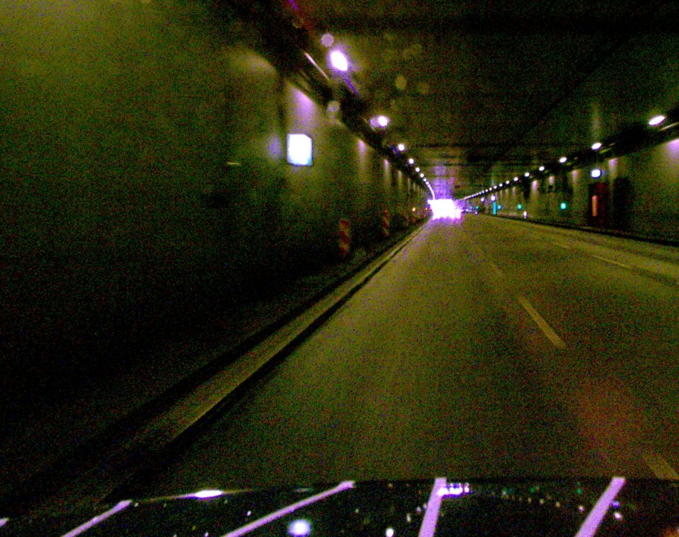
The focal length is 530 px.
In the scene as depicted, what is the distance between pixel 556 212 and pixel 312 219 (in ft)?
114

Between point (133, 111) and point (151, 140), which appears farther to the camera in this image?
point (151, 140)

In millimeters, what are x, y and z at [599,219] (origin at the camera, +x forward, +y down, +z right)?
(28294, -2742, 15060)

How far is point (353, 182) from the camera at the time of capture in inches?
722

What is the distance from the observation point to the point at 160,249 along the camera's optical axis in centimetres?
654

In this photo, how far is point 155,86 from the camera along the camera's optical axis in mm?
6329

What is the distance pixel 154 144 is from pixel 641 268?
10.7m

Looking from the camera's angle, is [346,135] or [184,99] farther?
[346,135]

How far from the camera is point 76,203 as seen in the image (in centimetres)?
518

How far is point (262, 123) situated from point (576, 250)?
38.4ft

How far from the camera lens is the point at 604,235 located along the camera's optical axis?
23.0m

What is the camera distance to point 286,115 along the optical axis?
10.9 m

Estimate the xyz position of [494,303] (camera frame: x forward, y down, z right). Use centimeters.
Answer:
(875, 61, 264)

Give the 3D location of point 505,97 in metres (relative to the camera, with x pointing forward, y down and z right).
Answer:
(15.85, -5.45, 5.31)

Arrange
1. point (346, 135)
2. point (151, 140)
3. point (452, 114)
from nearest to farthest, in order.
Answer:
point (151, 140) < point (346, 135) < point (452, 114)

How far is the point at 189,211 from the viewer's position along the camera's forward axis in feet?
23.6

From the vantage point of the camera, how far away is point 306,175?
1246 cm

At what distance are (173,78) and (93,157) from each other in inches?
71.3

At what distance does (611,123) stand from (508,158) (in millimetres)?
16282

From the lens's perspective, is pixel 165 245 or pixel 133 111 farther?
pixel 165 245

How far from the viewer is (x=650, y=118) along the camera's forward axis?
19.3m

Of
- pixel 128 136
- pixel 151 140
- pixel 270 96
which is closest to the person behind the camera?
pixel 128 136

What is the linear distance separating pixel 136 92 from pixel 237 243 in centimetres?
321
